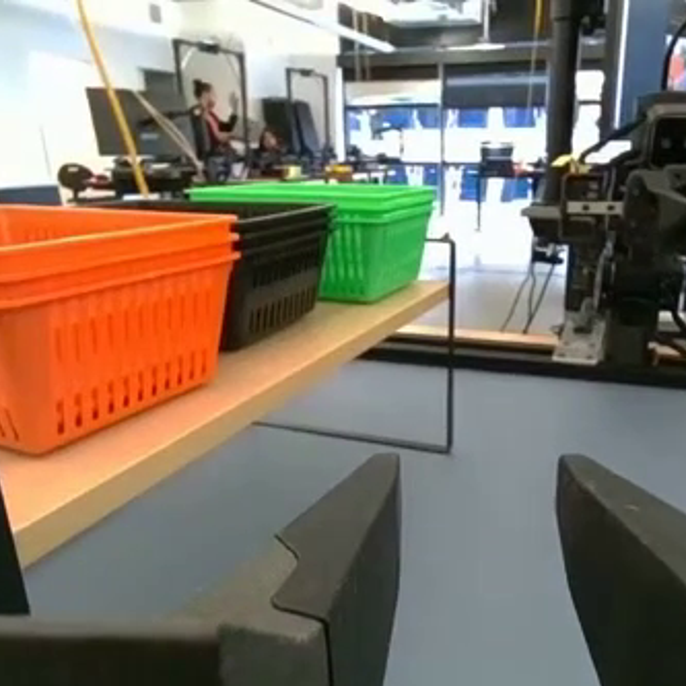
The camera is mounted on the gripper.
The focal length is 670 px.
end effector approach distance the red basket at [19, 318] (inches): 3.8
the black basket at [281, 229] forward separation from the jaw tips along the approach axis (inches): 9.9
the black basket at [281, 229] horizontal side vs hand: left
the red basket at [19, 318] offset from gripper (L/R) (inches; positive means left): 5.2
